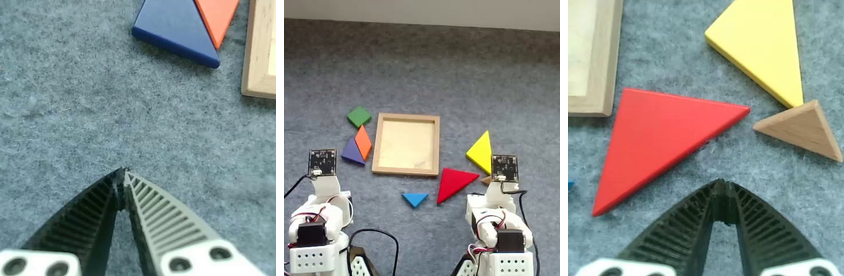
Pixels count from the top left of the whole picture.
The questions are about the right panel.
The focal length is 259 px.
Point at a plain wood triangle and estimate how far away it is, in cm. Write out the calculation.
Location: (802, 127)
Edge pixels: (797, 146), (814, 100)
Span in pixels = sqrt((814 - 797)^2 + (146 - 100)^2) = 49 px
Real span ≈ 2.5 cm
Distance from the camera = focal length * real span / span in pixels = 259 * 2.5 / 49 = 13.2 cm
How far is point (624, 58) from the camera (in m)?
0.15
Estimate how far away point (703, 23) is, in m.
0.15
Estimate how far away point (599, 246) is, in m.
0.13
